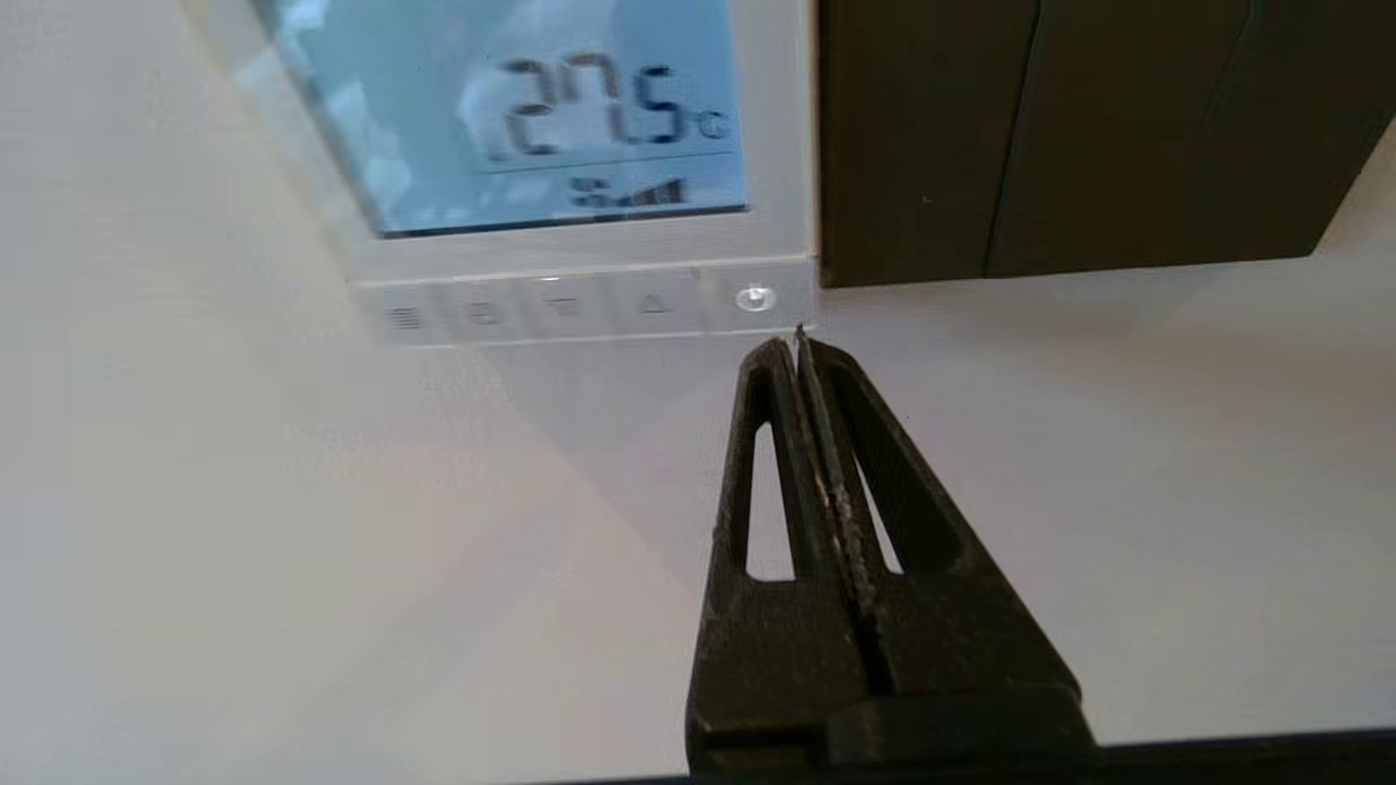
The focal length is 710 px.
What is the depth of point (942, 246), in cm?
11.8
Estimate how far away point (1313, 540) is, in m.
0.19
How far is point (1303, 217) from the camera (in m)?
0.11
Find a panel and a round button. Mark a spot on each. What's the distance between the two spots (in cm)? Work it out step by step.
Panel: pixel (577, 266), depth ~ 11.9 cm
Round button: pixel (756, 297), depth ~ 11.9 cm
Offset across the image ~ 3.1 cm
Depth offset = 11.9 - 11.9 = 0.0 cm
Total distance = sqrt(offset across the image**2 + depth offset**2) = sqrt(3.1**2 + 0.0**2) = 3.1 cm
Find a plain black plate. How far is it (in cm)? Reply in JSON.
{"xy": [1046, 131], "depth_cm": 10.3}
